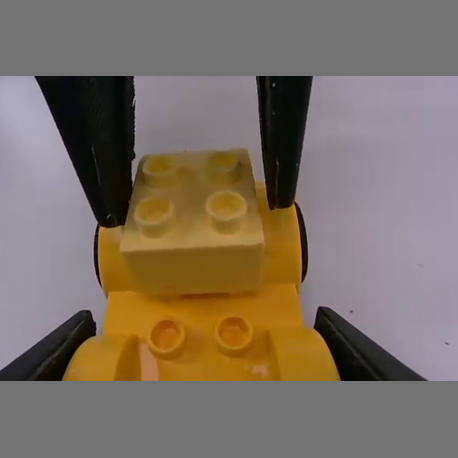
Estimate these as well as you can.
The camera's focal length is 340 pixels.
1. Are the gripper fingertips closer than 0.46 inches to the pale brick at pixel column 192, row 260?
nope
